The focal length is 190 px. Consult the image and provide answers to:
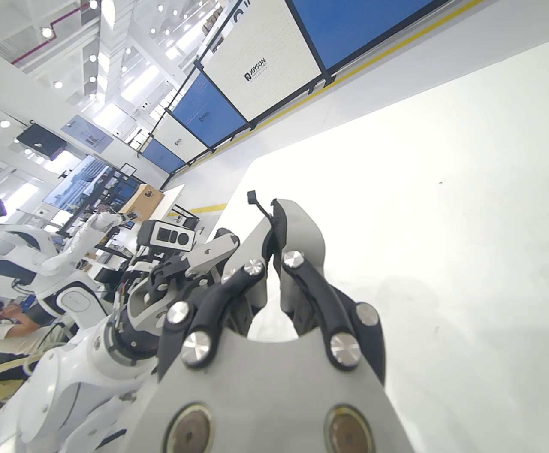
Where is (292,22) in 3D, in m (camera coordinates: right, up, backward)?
(0.037, 1.942, -1.952)

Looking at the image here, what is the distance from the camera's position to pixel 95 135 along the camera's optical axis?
3.897 meters

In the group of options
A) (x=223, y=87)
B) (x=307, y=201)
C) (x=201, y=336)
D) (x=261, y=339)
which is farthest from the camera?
(x=223, y=87)

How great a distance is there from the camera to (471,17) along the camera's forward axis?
1.375m

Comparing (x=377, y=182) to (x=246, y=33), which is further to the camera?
(x=246, y=33)

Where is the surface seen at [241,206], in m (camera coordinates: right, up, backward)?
(-0.145, 0.018, -0.589)

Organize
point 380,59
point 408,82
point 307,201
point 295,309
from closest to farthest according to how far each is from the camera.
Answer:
point 295,309
point 307,201
point 408,82
point 380,59

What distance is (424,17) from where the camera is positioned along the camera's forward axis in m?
1.703

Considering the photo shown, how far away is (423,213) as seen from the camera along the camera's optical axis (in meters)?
0.251

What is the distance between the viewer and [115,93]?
4.245 meters

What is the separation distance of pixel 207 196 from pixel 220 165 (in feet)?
2.264

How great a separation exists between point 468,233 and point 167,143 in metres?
4.979

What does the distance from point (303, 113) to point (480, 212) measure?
2.382 m

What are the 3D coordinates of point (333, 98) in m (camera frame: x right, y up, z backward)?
(0.480, 1.209, -2.023)

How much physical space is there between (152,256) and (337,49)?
8.586 ft

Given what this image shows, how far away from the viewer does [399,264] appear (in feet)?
0.780

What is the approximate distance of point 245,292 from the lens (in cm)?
7.8

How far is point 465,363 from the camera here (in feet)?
0.541

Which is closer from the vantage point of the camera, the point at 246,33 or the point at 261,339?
the point at 261,339

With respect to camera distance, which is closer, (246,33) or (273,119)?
(246,33)

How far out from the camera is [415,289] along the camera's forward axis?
215 millimetres

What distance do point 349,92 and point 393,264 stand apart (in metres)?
2.143

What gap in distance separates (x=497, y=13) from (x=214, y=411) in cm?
231.0
